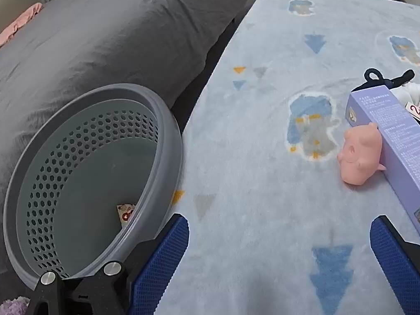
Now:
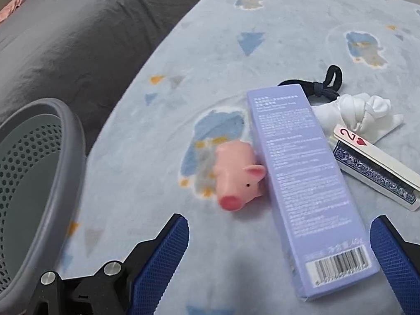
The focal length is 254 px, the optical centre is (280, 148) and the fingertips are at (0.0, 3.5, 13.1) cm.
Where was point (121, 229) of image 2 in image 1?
[237, 192]
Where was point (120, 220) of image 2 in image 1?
[234, 184]
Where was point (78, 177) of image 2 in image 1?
[179, 151]
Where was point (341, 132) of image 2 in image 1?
[410, 108]
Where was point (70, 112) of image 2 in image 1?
[156, 94]
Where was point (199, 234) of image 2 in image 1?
[314, 188]
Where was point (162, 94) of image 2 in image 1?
[250, 81]
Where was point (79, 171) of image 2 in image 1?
[178, 146]
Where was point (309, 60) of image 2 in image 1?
[367, 59]
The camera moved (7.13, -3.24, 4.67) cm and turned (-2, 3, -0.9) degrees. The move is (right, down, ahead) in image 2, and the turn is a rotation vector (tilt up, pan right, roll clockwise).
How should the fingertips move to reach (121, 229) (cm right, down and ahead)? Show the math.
Same point in image 1: (237, 192)
Lens distortion: too large to triangulate
Estimated depth ≈ 15.4 cm
Right of the camera ≈ -11.7 cm
Down from the camera ≈ 5.9 cm
From the fingertips = (right, down, depth) − fingertips = (-11.7, 5.9, 15.4) − (0.0, 3.5, 13.1) = (-11.7, 2.4, 2.3) cm
Between the fingers? no
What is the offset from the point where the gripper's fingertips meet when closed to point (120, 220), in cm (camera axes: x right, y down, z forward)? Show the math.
Same point in image 1: (234, 184)
Lens distortion: too large to triangulate
Estimated depth ≈ 15.8 cm
Right of the camera ≈ -12.0 cm
Down from the camera ≈ 5.3 cm
From the fingertips = (right, down, depth) − fingertips = (-12.0, 5.3, 15.8) − (0.0, 3.5, 13.1) = (-12.0, 1.8, 2.7) cm
Between the fingers? no
